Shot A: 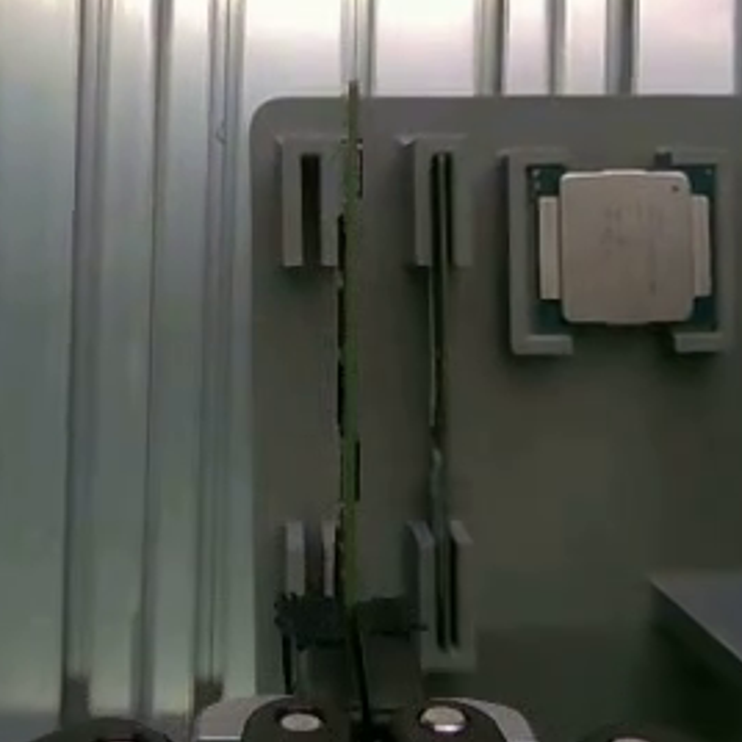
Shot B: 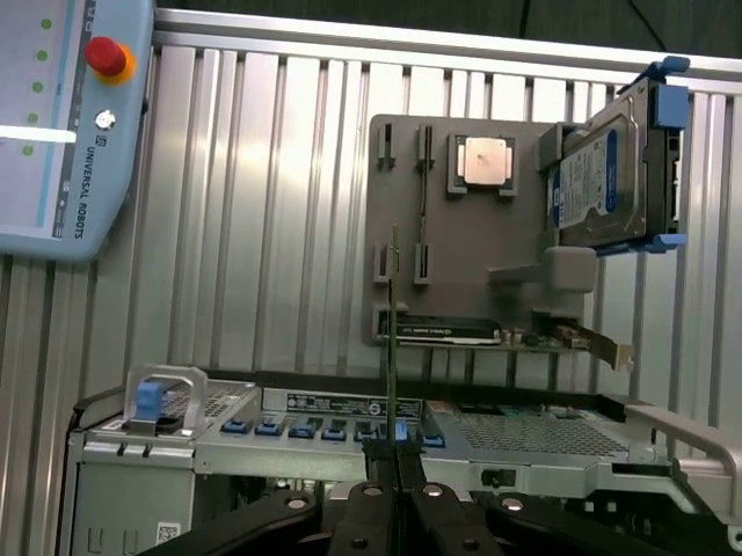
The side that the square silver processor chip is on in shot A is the right.
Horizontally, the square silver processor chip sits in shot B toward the right.
